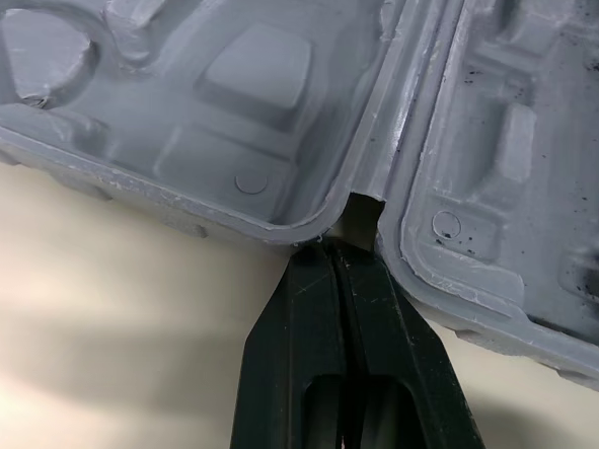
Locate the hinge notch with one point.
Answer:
(355, 211)

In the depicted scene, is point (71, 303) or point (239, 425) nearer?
point (239, 425)

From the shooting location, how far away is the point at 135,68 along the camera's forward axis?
0.363 ft

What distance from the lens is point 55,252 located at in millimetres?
92

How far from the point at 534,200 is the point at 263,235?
7.8 centimetres

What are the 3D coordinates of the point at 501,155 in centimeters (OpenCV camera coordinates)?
(5.1, -1.8, 10.3)

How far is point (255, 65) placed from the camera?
0.115 m

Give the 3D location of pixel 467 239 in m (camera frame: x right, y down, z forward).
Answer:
(0.041, 0.004, 0.097)

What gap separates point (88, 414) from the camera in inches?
3.33

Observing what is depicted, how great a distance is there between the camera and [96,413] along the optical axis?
0.279 ft

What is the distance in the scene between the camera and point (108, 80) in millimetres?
108

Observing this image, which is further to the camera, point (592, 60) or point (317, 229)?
point (592, 60)

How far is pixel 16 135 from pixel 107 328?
0.047 meters

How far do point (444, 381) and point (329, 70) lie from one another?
0.294ft

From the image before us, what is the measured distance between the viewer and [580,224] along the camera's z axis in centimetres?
11.0

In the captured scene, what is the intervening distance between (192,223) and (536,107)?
0.107 m

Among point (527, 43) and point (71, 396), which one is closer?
point (71, 396)

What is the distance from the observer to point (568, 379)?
8.8cm
